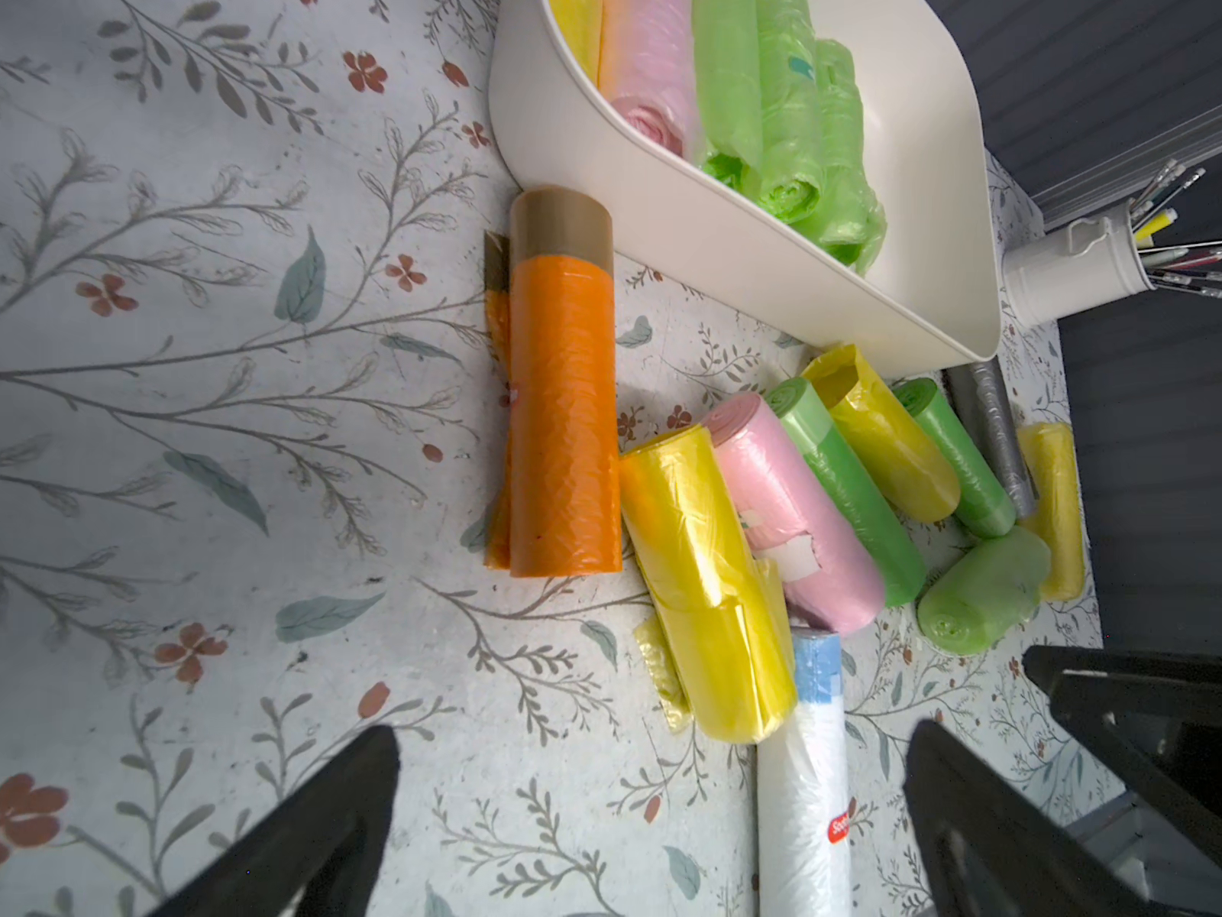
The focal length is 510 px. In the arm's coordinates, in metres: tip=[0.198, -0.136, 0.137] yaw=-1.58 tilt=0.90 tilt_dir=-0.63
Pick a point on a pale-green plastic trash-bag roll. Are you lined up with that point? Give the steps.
Pale-green plastic trash-bag roll: at (844, 224)
Where the gripper would land if lowered straight down: (452, 665)
Error right in the image ≈ 0.202 m
Error up in the image ≈ 0.230 m
Image right, in the arm's axes = (cos(yaw), sin(yaw)) = (cos(-1.58), sin(-1.58)) = (-0.009, -1.000)
Image up, in the arm's axes = (-sin(yaw), cos(yaw)) = (1.000, -0.009)
Move = error right · image right + error up · image up = 0.202 · (-0.009, -1.000) + 0.230 · (1.000, -0.009) = (0.228, -0.204) m
Target = tip + move = (0.198, -0.136) + (0.228, -0.204) = (0.426, -0.340) m
Distance to move = √(0.228² + (-0.204)²) = 0.306 m
Lined up (within 0.02 m)? 0.306 ≥ 0.02, so no
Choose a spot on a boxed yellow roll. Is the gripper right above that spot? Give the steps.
Boxed yellow roll: at (717, 597)
Where the gripper would land if lowered straight down: (452, 665)
Error right in the image ≈ 0.093 m
Error up in the image ≈ 0.023 m
Image right, in the arm's axes = (cos(yaw), sin(yaw)) = (cos(-1.58), sin(-1.58)) = (-0.009, -1.000)
Image up, in the arm's axes = (-sin(yaw), cos(yaw)) = (1.000, -0.009)
Move = error right · image right + error up · image up = 0.093 · (-0.009, -1.000) + 0.023 · (1.000, -0.009) = (0.022, -0.093) m
Target = tip + move = (0.198, -0.136) + (0.022, -0.093) = (0.220, -0.229) m
Distance to move = √(0.022² + (-0.093)²) = 0.096 m
Lined up (within 0.02 m)? 0.096 ≥ 0.02, so no
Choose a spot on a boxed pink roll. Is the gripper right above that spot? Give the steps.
Boxed pink roll: at (798, 529)
Where the gripper would land if lowered straight down: (452, 665)
Error right in the image ≈ 0.150 m
Error up in the image ≈ 0.052 m
Image right, in the arm's axes = (cos(yaw), sin(yaw)) = (cos(-1.58), sin(-1.58)) = (-0.009, -1.000)
Image up, in the arm's axes = (-sin(yaw), cos(yaw)) = (1.000, -0.009)
Move = error right · image right + error up · image up = 0.150 · (-0.009, -1.000) + 0.052 · (1.000, -0.009) = (0.051, -0.150) m
Target = tip + move = (0.198, -0.136) + (0.051, -0.150) = (0.249, -0.286) m
Distance to move = √(0.051² + (-0.150)²) = 0.158 m
Lined up (within 0.02 m)? 0.158 ≥ 0.02, so no
